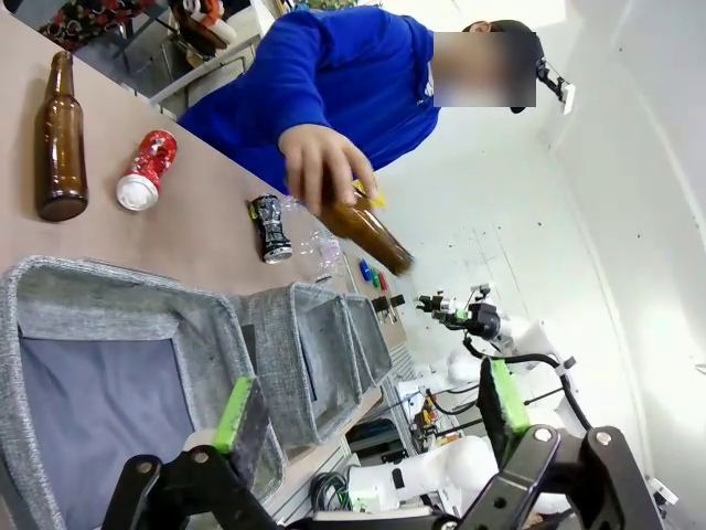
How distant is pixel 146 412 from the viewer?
33.3cm

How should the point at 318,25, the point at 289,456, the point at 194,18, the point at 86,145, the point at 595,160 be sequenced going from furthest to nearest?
1. the point at 595,160
2. the point at 194,18
3. the point at 318,25
4. the point at 289,456
5. the point at 86,145

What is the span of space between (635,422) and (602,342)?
892 mm

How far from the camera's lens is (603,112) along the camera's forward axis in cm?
219.3

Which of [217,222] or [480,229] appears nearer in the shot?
[217,222]

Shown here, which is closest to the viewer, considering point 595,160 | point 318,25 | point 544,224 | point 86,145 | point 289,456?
point 86,145

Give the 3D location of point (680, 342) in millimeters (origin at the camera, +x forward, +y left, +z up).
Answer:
(2112, -2286, -497)

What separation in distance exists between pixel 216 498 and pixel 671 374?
3.389m

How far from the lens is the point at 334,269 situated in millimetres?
1198

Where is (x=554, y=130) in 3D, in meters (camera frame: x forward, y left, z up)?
(3.075, -1.758, 1.242)

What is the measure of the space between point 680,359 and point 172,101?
3.843m

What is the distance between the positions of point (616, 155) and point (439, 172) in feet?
5.660

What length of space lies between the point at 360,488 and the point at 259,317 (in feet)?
2.282

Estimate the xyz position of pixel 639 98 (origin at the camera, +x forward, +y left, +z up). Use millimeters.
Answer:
(1752, -1659, 1009)

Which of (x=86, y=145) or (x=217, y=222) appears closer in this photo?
(x=86, y=145)

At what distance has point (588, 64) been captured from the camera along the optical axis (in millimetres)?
2084

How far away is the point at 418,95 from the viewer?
33.07 inches

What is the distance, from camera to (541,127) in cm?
323.6

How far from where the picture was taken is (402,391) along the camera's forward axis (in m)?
2.082

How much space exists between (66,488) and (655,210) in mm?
2884

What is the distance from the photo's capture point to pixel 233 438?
0.335 ft

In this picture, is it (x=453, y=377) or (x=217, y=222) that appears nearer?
(x=217, y=222)

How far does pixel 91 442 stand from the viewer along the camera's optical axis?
0.256 m
